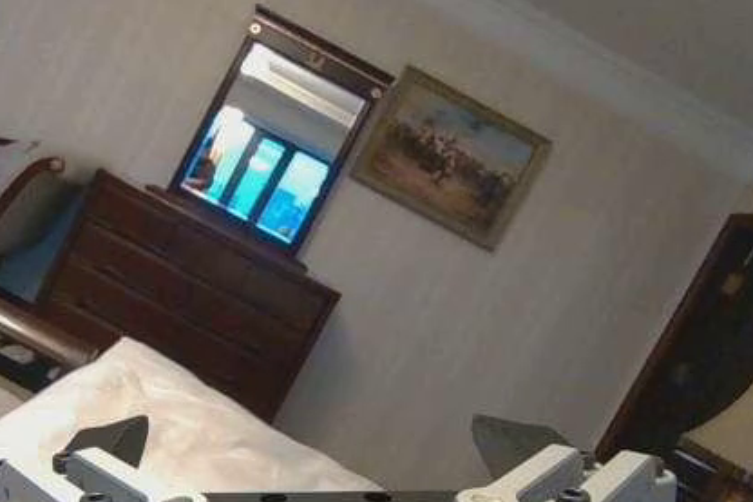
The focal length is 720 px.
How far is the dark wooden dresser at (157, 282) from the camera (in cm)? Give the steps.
Real span ≈ 109.9 cm
Edge pixels: (68, 238), (304, 356)
Apparent span = √((304 - 68)² + (356 - 238)²) = 264 px
Distance from the camera = focal length · real span / apparent span = 720 · 109.9 / 264 = 299.7 cm
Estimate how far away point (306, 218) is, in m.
3.396
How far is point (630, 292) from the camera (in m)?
3.457
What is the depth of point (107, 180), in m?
2.939
